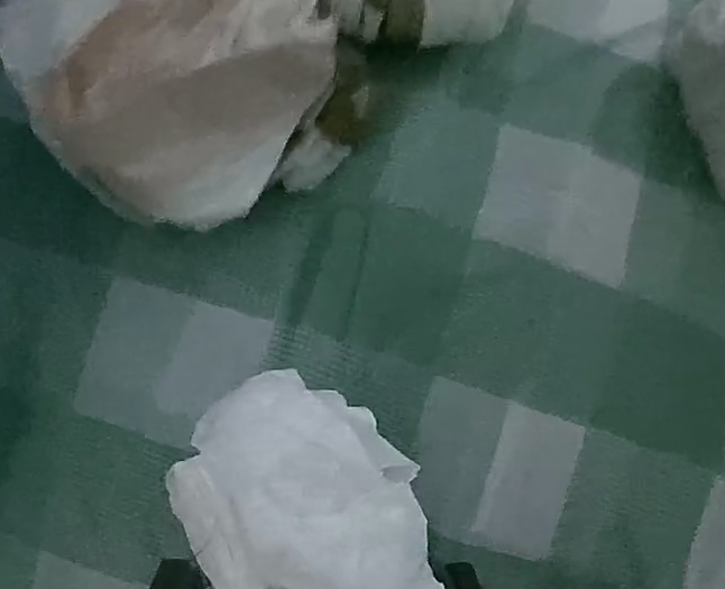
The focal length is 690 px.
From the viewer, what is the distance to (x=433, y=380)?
12.8 cm

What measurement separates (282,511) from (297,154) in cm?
6.9

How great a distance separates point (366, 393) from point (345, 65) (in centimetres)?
6.4

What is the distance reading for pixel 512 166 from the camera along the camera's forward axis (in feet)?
0.452

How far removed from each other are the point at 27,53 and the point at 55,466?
0.078 metres

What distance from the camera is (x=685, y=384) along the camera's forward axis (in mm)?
132

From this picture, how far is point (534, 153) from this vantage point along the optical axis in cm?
13.9

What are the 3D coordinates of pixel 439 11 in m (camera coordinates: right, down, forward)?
(0.016, -0.056, 0.127)

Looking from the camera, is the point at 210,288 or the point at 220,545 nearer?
the point at 220,545

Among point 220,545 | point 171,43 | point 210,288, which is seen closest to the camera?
point 220,545

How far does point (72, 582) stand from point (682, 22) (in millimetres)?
188

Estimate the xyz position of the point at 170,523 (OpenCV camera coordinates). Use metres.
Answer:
(-0.036, 0.043, 0.120)

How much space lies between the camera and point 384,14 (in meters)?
0.126

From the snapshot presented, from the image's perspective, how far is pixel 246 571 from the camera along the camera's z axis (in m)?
0.083

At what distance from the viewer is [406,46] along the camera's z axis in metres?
0.141

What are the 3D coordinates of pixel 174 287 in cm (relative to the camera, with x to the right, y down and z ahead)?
(-3.6, -0.2, 12.9)

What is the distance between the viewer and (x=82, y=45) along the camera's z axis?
0.105 meters

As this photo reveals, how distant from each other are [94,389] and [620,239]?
4.33 inches

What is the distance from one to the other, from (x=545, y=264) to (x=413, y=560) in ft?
0.220

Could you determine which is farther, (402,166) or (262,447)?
(402,166)

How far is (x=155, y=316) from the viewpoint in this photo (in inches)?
5.02

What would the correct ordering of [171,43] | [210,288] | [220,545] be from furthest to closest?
[210,288]
[171,43]
[220,545]
